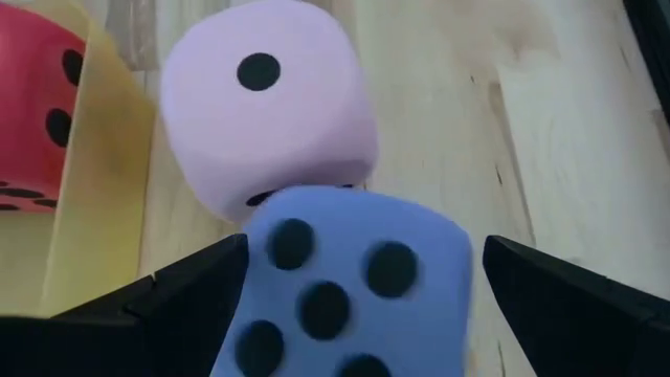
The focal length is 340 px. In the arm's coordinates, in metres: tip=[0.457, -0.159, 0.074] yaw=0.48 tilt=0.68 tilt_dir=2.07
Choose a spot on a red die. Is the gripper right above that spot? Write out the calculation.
Red die: at (40, 47)
Where the gripper would land: (369, 246)
Offset right in the picture ≈ -0.140 m
Offset up in the picture ≈ 0.086 m
Picture right, in the arm's axes = (cos(yaw), sin(yaw)) = (cos(0.48), sin(0.48)) = (0.887, 0.462)
Picture up, in the arm's axes = (-sin(yaw), cos(yaw)) = (-0.462, 0.887)
Move = offset right × picture right + offset up × picture up = -0.140 × (0.887, 0.462) + 0.086 × (-0.462, 0.887) = (-0.164, 0.012) m
Goal = tip + move = (0.457, -0.159) + (-0.164, 0.012) = (0.293, -0.147) m
Distance to move = √((-0.164)² + 0.012²) = 0.164 m
Lined up (within 0.02 m)? 0.164 ≥ 0.02, so no
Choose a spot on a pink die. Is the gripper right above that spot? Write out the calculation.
Pink die: at (268, 116)
Where the gripper would land: (369, 246)
Offset right in the picture ≈ -0.035 m
Offset up in the picture ≈ 0.047 m
Picture right, in the arm's axes = (cos(yaw), sin(yaw)) = (cos(0.48), sin(0.48)) = (0.887, 0.462)
Picture up, in the arm's axes = (-sin(yaw), cos(yaw)) = (-0.462, 0.887)
Move = offset right × picture right + offset up × picture up = -0.035 × (0.887, 0.462) + 0.047 × (-0.462, 0.887) = (-0.053, 0.026) m
Goal = tip + move = (0.457, -0.159) + (-0.053, 0.026) = (0.404, -0.133) m
Distance to move = √((-0.053)² + 0.026²) = 0.059 m
Lined up (within 0.02 m)? 0.059 ≥ 0.02, so no
